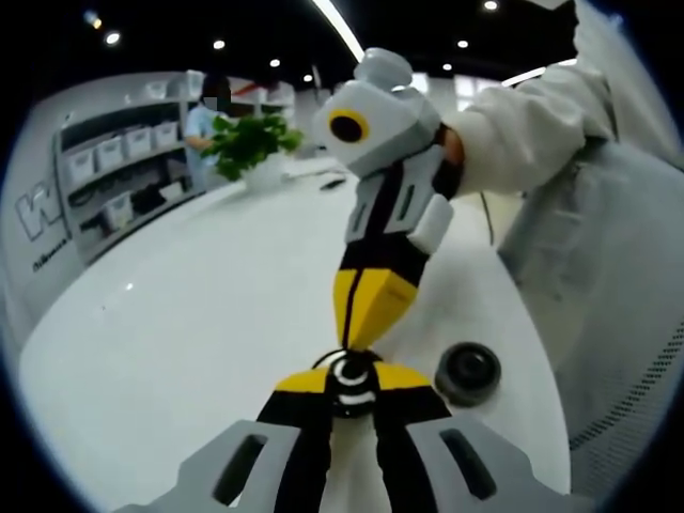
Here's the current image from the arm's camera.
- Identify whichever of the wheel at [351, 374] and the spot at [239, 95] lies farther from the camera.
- The spot at [239, 95].
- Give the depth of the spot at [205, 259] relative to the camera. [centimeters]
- Roughly 32.2 cm.
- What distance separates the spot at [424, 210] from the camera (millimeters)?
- Roughly 114 mm.
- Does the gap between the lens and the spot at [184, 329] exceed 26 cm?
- Nope.
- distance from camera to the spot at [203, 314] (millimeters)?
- Roughly 204 mm.
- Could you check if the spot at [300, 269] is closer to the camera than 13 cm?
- Nope.
